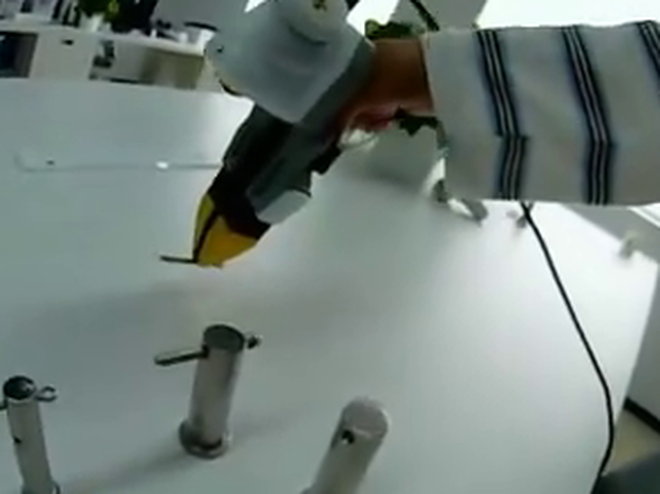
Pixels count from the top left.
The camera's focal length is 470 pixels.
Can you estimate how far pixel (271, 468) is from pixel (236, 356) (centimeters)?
7.0 cm
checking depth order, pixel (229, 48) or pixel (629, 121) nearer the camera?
pixel (629, 121)
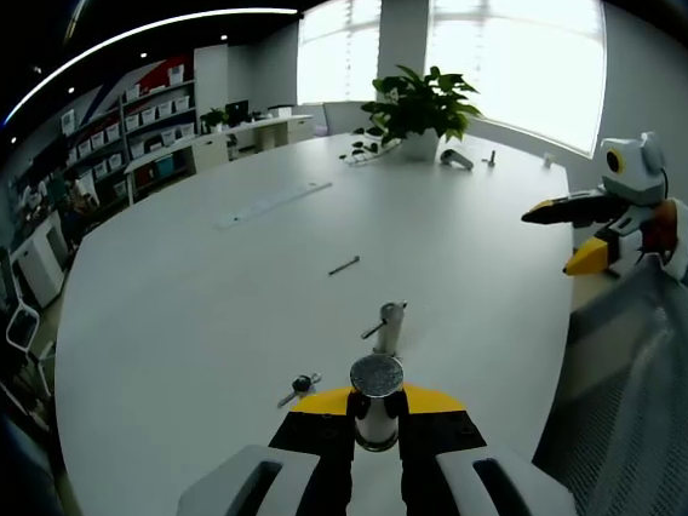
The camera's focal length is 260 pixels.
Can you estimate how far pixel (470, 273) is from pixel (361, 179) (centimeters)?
42.1 cm
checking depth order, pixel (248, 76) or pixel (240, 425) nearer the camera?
pixel (240, 425)
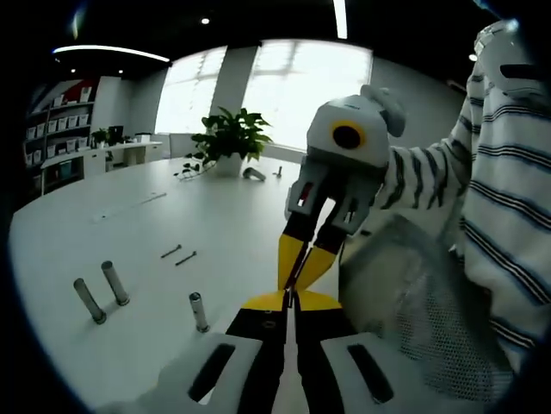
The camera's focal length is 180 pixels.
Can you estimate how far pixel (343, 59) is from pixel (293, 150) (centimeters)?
165.4 cm
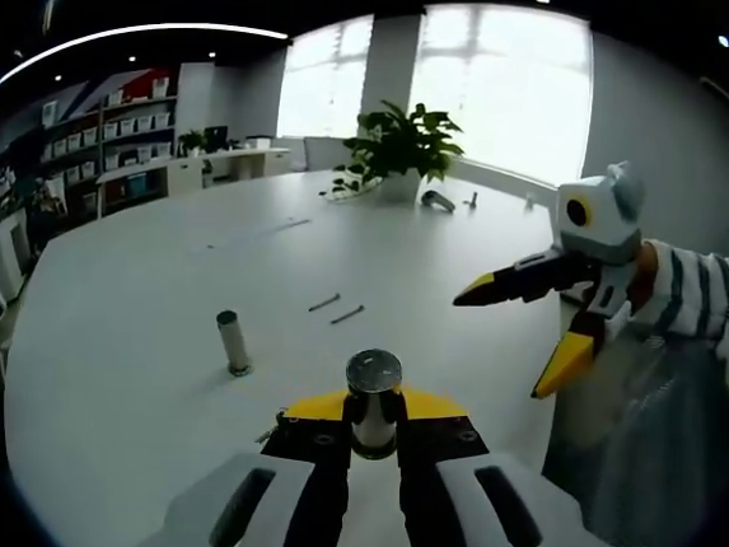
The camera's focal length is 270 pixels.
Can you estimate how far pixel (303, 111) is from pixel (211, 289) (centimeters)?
405.3 cm
